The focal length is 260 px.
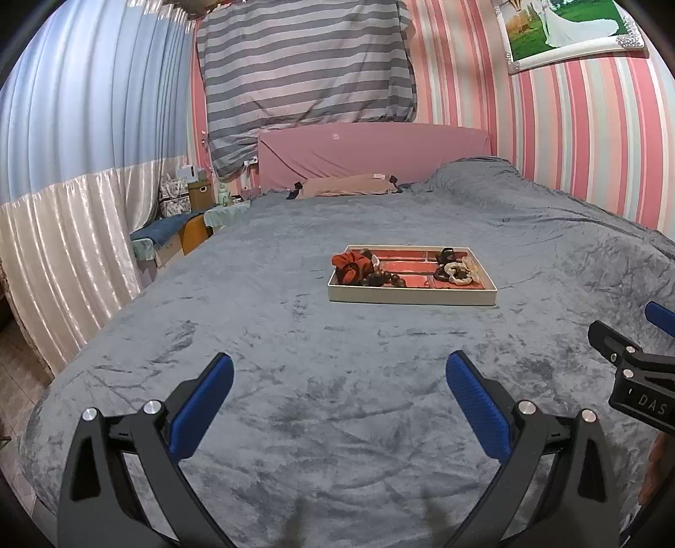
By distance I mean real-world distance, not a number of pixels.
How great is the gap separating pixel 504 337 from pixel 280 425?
0.36m

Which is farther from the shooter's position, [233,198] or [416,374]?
[233,198]

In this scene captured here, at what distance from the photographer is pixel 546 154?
116.2 centimetres

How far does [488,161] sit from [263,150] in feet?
5.95

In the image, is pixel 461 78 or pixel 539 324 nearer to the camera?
pixel 539 324

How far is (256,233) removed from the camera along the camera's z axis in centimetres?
98.3

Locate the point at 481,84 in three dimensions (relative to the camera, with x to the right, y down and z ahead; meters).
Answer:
(1.312, -1.757, 1.624)

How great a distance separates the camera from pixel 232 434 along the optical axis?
24.2 centimetres

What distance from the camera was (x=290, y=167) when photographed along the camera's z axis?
1949 millimetres

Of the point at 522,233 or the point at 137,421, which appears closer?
the point at 137,421

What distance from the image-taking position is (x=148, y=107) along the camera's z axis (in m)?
1.30

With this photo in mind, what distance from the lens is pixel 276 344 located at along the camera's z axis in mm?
395

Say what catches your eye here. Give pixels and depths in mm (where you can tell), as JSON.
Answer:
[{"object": "dark bead bracelet", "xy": [386, 279]}, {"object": "grey blanket", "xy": [295, 358], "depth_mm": 366}]

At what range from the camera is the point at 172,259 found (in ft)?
5.48

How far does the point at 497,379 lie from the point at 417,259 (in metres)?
0.43

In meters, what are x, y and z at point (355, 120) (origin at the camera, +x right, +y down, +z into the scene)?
(0.140, -1.282, 1.867)

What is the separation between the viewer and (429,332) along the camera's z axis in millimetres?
394

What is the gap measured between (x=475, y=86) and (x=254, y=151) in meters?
2.10
